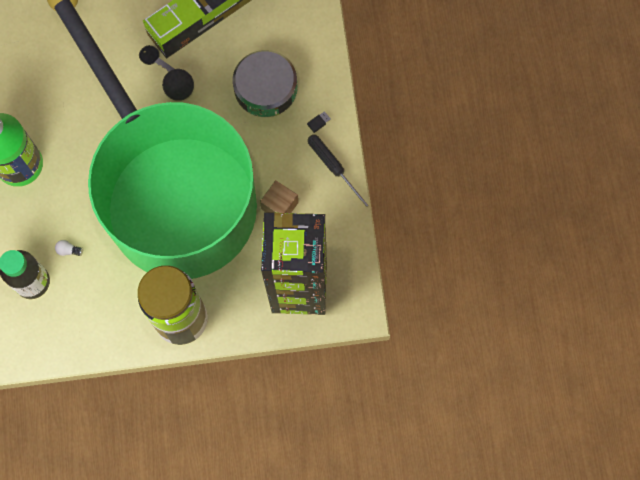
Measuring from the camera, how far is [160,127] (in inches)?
58.85

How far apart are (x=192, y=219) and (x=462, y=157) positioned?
34.52 inches

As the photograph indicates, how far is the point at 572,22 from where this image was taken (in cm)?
233.3

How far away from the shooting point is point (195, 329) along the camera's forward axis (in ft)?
4.668

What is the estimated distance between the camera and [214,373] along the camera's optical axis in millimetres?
2146

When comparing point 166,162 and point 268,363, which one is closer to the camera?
point 166,162

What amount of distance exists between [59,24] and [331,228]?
1.552 feet

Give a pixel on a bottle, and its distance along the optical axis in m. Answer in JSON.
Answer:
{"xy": [24, 274], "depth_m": 1.414}

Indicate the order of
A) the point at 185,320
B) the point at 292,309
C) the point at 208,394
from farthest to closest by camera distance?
the point at 208,394
the point at 292,309
the point at 185,320

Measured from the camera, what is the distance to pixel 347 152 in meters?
1.537

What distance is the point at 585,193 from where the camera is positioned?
87.88 inches

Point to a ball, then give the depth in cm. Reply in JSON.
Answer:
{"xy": [178, 84], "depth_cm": 152.4}

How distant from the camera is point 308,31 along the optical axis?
1.587m

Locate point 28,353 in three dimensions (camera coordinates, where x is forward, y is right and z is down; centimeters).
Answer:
(146.8, -36.7, 14.3)

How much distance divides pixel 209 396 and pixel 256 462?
5.84 inches

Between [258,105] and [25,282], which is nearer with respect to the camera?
[25,282]

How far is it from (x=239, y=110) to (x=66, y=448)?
2.814ft

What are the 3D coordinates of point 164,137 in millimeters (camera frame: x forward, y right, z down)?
(1527, -204, -134)

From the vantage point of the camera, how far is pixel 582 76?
7.545 ft
